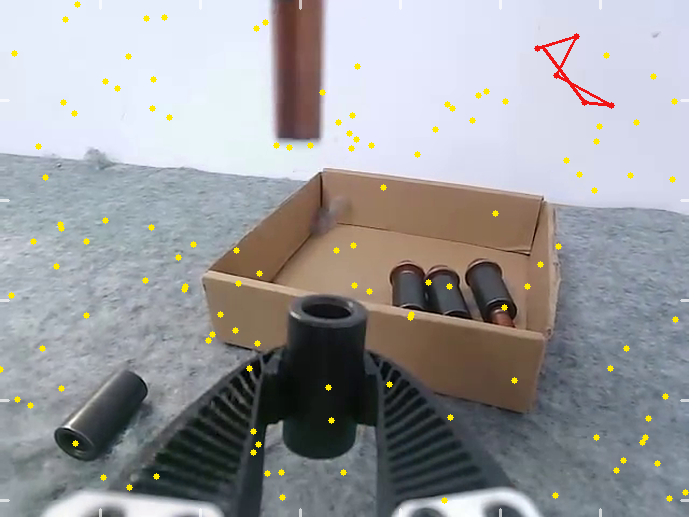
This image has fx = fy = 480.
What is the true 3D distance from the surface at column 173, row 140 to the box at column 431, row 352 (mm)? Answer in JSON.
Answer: {"value_mm": 369}
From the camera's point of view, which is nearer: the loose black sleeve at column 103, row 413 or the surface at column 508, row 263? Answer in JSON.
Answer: {"value": "loose black sleeve at column 103, row 413"}
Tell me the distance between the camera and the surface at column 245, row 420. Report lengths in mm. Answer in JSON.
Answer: {"value_mm": 95}
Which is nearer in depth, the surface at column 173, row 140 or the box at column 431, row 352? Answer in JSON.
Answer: {"value": "box at column 431, row 352"}
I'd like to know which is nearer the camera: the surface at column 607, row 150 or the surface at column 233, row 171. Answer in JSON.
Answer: {"value": "surface at column 607, row 150"}
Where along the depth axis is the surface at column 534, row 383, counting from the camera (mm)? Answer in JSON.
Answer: {"value_mm": 203}
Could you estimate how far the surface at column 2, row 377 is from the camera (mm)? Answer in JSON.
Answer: {"value_mm": 231}
